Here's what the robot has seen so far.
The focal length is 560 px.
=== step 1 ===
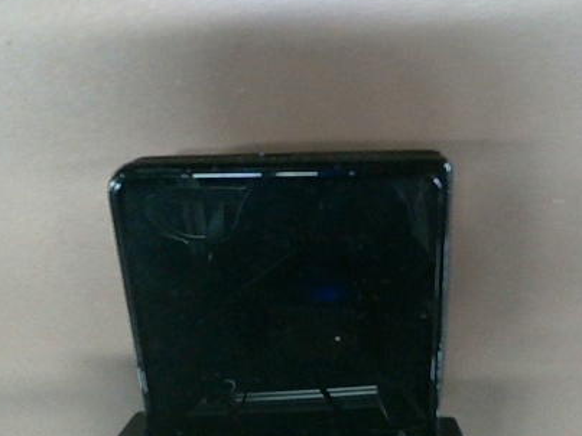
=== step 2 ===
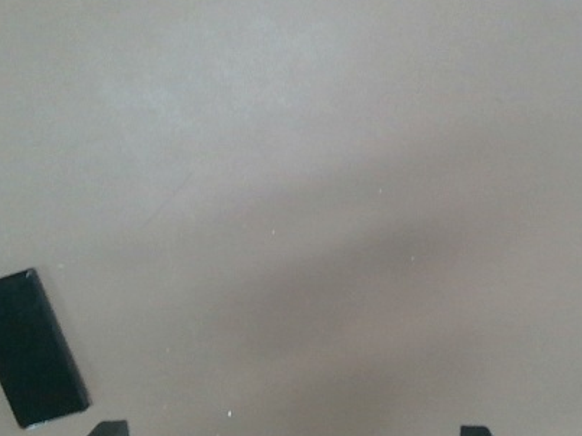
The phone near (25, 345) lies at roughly 0.580m from the camera.
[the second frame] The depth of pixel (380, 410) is 0.611m.
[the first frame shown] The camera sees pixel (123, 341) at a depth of 0.160m.
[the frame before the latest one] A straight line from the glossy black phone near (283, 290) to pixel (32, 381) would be 0.093m long.
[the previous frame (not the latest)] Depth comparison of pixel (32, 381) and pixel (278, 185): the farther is pixel (32, 381).
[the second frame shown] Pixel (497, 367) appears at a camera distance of 0.608m.
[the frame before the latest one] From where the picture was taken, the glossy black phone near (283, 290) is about 0.124m away.
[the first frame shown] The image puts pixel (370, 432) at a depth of 0.133m.
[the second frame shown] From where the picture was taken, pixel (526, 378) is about 0.612m away.
